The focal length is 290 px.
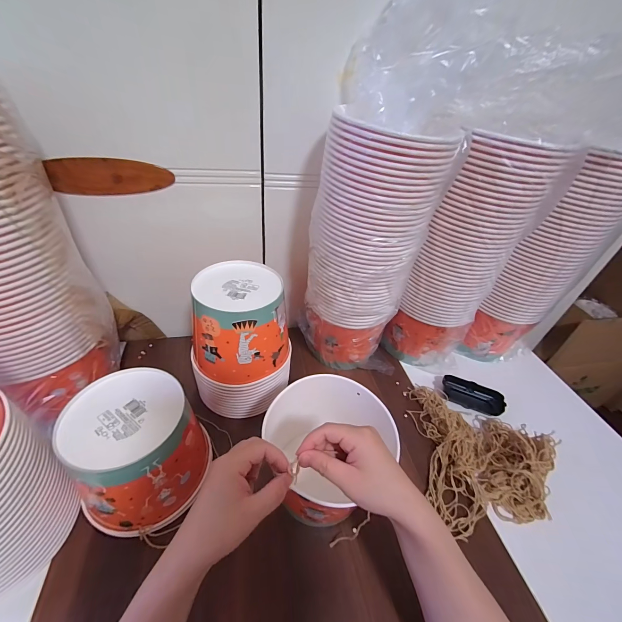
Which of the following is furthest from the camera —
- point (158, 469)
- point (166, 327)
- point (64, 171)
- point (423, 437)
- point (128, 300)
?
point (166, 327)

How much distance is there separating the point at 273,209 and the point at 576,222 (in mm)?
474

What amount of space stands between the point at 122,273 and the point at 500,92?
24.97 inches

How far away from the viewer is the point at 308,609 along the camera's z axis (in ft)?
1.109

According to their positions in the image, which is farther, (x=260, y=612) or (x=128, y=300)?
(x=128, y=300)

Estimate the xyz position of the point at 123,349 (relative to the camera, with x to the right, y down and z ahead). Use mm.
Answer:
(-377, 78, 592)

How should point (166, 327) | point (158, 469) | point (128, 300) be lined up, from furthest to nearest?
point (166, 327)
point (128, 300)
point (158, 469)

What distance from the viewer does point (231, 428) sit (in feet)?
1.593

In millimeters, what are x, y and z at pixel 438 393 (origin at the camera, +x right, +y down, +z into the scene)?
(247, 160, 570)

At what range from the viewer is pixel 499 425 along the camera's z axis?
1.679 feet

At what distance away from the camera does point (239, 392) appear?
0.465 meters

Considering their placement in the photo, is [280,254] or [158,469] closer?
[158,469]

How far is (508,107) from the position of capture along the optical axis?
1.168 ft

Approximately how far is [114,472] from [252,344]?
202 mm

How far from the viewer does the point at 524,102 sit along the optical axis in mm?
347

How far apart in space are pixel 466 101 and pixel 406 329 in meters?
0.365

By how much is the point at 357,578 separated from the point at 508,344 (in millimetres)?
513

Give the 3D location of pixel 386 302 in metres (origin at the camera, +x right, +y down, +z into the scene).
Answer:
(0.126, -0.014, 0.491)

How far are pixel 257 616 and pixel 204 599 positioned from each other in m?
0.063

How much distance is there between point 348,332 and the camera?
1.695ft

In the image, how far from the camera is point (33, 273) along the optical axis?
1.091 ft

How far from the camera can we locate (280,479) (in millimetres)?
275

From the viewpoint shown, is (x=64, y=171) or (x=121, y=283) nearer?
(x=64, y=171)
